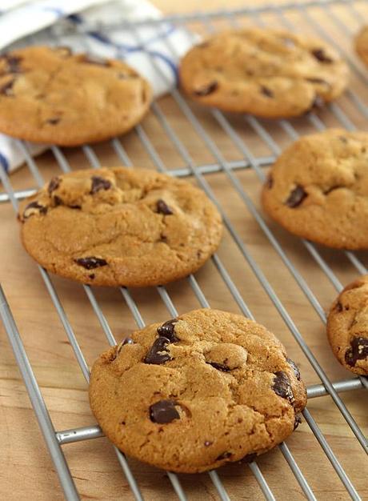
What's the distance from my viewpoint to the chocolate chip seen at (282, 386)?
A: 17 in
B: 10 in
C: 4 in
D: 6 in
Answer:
A
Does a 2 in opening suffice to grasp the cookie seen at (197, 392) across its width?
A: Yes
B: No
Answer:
B
